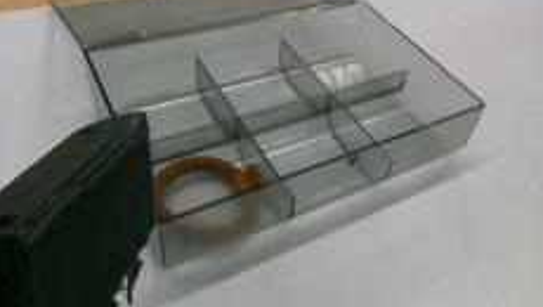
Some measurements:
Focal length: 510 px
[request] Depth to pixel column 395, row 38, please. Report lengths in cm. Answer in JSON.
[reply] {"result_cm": 31.6}
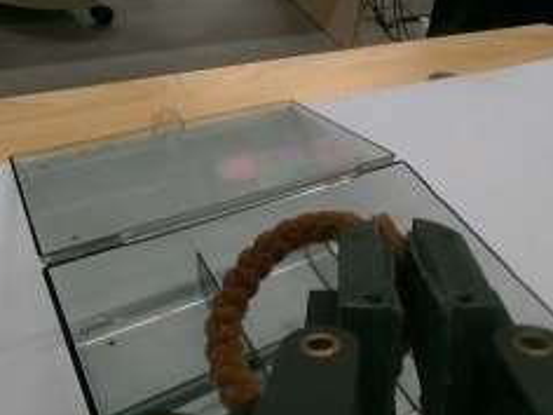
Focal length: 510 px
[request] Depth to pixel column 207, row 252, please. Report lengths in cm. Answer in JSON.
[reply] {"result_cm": 24.8}
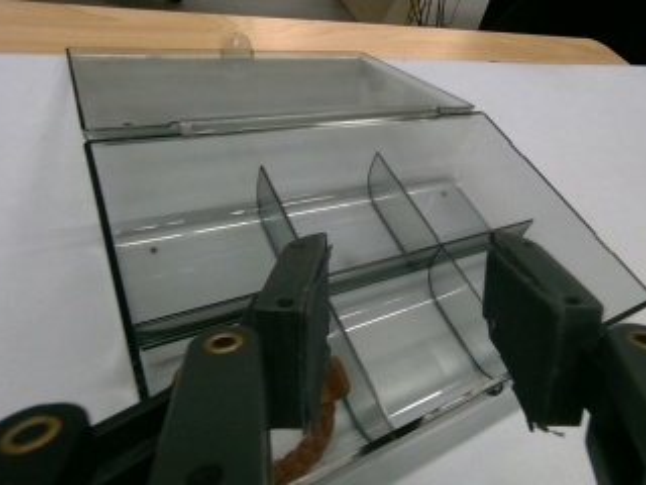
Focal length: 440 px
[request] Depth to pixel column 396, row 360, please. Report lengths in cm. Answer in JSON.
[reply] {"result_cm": 17.1}
